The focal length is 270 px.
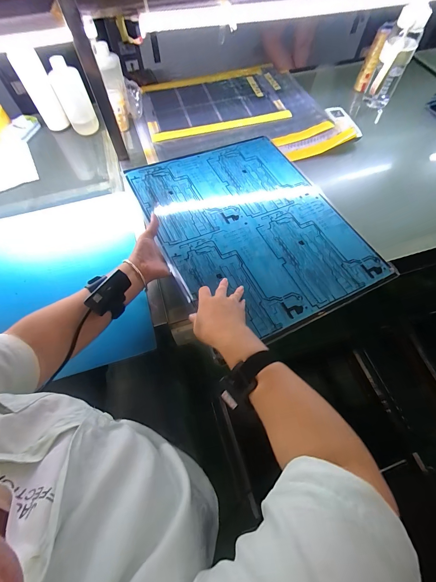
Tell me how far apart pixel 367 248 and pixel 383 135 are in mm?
589

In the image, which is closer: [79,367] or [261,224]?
[79,367]

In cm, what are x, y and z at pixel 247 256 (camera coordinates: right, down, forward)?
(6.3, -7.4, 56.9)

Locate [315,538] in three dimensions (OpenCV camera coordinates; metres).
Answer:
(0.061, 0.154, 0.167)

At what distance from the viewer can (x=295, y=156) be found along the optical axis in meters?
0.738

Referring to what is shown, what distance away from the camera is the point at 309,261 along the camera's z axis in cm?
57.3

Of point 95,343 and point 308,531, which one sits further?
point 95,343

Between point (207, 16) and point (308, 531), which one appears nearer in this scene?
point (308, 531)

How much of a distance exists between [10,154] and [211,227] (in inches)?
25.22

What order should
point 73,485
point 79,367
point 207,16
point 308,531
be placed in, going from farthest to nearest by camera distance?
point 207,16 > point 79,367 > point 73,485 > point 308,531

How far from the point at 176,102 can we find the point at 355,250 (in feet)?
2.280

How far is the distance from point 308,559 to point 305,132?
2.927ft

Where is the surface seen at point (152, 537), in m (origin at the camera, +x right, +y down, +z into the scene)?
(-0.043, 0.163, 0.178)

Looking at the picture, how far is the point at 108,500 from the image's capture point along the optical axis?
0.645 ft

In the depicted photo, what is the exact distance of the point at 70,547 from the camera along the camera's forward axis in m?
0.160

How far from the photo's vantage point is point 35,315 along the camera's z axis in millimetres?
391

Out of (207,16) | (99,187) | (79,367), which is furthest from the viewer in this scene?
(99,187)

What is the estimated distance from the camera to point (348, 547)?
0.164 m

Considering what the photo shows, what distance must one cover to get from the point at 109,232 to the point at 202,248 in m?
0.328

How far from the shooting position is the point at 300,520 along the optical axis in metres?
0.181

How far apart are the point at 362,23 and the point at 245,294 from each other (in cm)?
216.8

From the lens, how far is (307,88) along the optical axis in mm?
990

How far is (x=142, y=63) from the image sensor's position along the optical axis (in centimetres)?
146.9
